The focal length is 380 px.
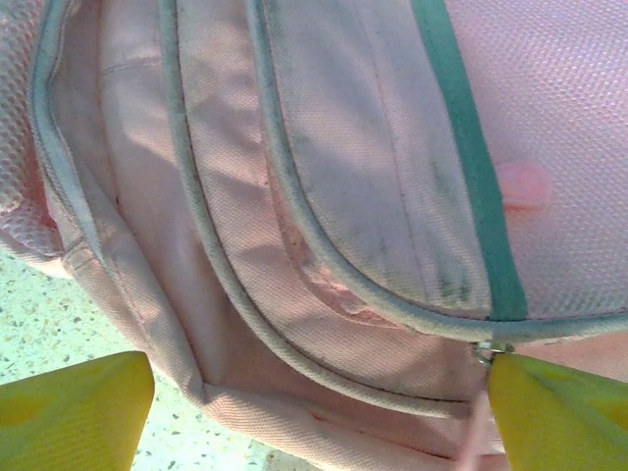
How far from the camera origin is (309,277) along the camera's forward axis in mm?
108

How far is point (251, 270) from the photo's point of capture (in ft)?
0.362

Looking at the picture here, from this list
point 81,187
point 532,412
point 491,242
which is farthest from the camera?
point 81,187

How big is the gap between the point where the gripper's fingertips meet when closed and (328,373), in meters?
0.017

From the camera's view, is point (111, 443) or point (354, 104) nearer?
point (111, 443)

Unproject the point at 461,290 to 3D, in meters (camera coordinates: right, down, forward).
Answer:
(0.037, 0.014, 0.097)

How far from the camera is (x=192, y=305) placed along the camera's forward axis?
115 mm

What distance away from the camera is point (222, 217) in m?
0.112

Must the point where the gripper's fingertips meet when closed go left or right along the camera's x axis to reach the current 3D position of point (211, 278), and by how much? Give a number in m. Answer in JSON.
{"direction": "left", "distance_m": 0.033}

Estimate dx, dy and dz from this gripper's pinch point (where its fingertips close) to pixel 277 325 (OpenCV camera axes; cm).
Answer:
(-1.2, -0.8, 1.7)

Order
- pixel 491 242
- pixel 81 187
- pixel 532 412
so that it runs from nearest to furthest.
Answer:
pixel 532 412 → pixel 491 242 → pixel 81 187

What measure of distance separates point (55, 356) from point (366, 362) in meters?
0.159

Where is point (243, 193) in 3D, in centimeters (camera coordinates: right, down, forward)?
(-2.0, -1.2, 11.2)

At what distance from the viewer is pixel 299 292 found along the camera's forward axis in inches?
4.29

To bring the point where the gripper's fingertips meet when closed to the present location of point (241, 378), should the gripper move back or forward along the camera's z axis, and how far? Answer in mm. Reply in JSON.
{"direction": "forward", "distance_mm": 23}

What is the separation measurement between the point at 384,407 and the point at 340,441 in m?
0.016

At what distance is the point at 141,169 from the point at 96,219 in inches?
0.82

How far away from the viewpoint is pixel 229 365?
0.379 feet

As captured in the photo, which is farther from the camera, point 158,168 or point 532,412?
point 158,168

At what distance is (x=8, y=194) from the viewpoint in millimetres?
122

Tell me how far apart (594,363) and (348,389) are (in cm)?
7.3

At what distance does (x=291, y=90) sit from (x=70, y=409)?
0.290 ft

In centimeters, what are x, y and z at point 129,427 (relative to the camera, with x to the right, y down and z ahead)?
(-4.1, 4.3, 8.4)

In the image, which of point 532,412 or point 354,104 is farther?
point 354,104

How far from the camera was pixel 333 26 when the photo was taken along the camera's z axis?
10.7 cm

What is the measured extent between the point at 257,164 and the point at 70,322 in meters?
0.141

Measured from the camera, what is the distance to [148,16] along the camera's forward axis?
0.399ft
